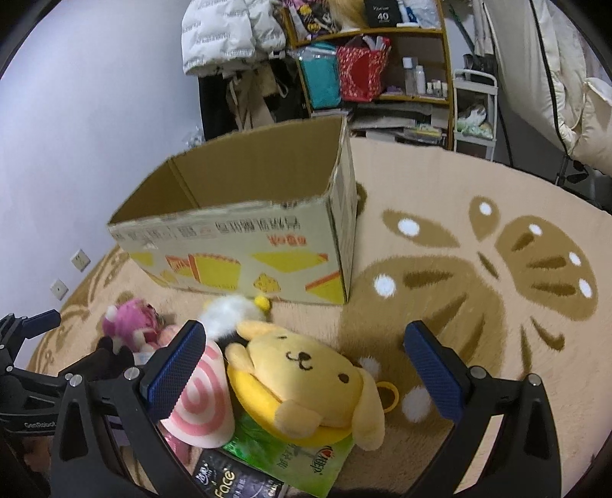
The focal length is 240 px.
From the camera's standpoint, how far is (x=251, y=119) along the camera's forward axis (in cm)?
104.3

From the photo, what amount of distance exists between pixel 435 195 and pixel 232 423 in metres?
0.328

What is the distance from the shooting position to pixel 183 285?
0.240 meters

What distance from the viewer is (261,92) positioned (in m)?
0.960

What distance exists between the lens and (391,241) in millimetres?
234

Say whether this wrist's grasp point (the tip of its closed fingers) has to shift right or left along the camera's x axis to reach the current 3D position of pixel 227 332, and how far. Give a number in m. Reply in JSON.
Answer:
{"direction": "left", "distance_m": 0.059}

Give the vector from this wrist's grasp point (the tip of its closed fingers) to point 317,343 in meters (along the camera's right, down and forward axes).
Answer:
(0.006, 0.017, 0.005)

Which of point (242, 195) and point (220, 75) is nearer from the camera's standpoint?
point (242, 195)

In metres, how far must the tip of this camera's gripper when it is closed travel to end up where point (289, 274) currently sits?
0.052

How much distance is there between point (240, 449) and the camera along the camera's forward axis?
0.108m

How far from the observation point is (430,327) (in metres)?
0.164

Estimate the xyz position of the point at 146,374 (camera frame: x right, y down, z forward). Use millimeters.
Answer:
(-56, 42, 61)

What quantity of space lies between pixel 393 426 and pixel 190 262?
0.683ft

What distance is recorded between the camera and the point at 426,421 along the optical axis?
0.117 meters

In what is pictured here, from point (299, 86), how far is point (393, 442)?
1.370 metres

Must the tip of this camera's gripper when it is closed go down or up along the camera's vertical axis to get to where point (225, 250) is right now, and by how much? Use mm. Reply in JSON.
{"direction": "up", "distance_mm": 39}

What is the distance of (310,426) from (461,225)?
0.253 metres

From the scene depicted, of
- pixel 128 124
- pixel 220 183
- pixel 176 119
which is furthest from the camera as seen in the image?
pixel 176 119

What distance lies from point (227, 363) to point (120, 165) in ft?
4.047

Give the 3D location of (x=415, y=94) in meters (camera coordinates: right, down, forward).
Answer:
(0.487, -0.703, 0.785)

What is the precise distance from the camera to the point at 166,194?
0.908ft

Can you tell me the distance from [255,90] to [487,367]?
4.167 ft

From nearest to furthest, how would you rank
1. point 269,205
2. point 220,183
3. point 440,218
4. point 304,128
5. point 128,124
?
point 269,205, point 304,128, point 440,218, point 220,183, point 128,124

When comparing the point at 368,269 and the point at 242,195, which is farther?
the point at 242,195

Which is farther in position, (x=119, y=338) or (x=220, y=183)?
(x=220, y=183)

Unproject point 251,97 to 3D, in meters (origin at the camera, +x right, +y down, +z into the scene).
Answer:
(-0.267, -0.770, 0.960)

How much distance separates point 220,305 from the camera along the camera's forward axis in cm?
17.3
